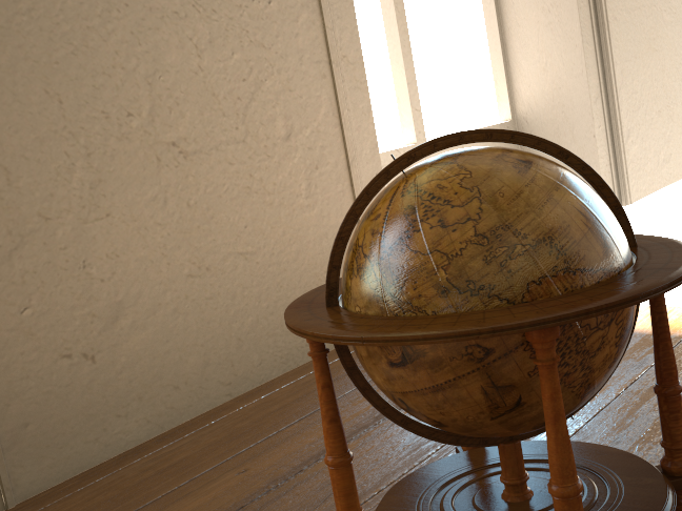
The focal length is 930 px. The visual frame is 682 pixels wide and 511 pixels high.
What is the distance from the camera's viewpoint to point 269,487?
4132 mm

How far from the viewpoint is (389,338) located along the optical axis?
2.42 metres

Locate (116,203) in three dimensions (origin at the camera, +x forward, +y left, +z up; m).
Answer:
(5.02, 1.21, 0.28)

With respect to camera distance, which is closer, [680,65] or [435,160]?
[435,160]

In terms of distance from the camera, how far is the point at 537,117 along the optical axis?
33.9 feet

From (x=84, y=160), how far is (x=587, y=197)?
300 centimetres

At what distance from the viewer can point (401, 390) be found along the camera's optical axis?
273 centimetres

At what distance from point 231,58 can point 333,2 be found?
1263mm

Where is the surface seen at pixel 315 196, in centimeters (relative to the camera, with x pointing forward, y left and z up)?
(628, 17, 40)

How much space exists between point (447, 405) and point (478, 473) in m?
0.73

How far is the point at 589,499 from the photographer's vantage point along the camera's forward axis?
2932mm

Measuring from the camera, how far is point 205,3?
558cm

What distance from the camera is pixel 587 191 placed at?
8.98 ft

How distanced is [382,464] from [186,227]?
6.45 ft

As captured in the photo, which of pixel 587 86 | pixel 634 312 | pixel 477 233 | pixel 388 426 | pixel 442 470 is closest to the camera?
pixel 477 233

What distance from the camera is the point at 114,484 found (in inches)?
178

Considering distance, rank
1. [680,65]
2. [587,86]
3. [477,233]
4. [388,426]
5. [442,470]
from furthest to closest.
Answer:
[680,65] → [587,86] → [388,426] → [442,470] → [477,233]

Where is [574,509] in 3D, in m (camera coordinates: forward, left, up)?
(2.44, -0.61, -0.67)

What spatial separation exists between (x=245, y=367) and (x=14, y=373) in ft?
5.14

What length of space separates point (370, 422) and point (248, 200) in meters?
1.74

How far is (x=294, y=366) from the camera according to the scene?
19.8 ft

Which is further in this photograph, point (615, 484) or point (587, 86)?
point (587, 86)

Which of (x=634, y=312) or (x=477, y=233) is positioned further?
(x=634, y=312)
